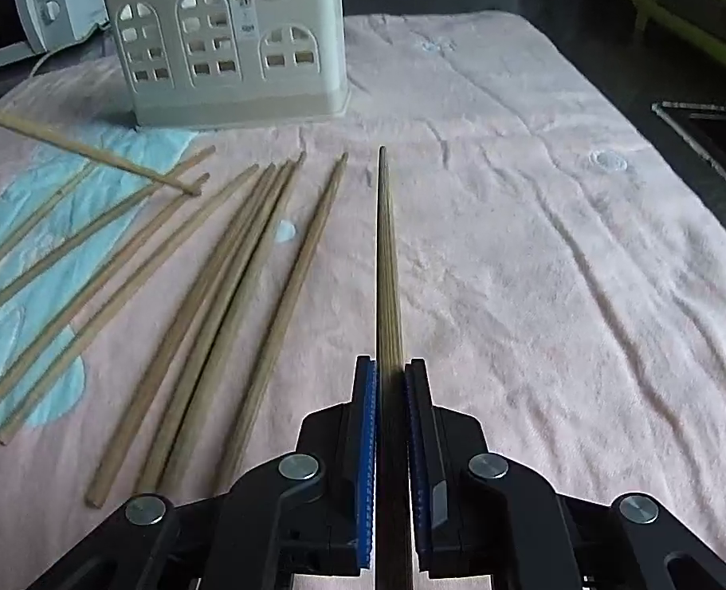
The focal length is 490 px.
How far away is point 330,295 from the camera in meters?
0.241

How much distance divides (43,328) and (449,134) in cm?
29.9

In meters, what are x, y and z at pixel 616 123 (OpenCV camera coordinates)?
(0.210, -0.139, 0.350)

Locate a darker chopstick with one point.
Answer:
[388, 266]

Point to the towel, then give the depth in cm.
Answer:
(42, 175), 35.3 cm

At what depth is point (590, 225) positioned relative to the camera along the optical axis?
10.31 inches

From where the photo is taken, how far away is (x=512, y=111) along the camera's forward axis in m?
0.363

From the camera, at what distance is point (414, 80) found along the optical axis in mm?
416

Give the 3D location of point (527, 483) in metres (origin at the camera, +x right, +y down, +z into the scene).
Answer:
(0.025, 0.030, 0.070)

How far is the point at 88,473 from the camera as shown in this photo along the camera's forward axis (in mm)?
178

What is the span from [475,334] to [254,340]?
0.101 metres

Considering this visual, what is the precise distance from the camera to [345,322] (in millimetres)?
229

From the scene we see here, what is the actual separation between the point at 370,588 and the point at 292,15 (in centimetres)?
34.6

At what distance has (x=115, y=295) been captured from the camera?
24.5 centimetres

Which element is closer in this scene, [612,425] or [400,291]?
[612,425]

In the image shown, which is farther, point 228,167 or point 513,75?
point 513,75

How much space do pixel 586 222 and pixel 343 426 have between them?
0.751 ft

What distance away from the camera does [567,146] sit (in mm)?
323

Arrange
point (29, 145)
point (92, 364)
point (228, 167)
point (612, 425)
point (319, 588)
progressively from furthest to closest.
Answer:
1. point (29, 145)
2. point (228, 167)
3. point (92, 364)
4. point (612, 425)
5. point (319, 588)
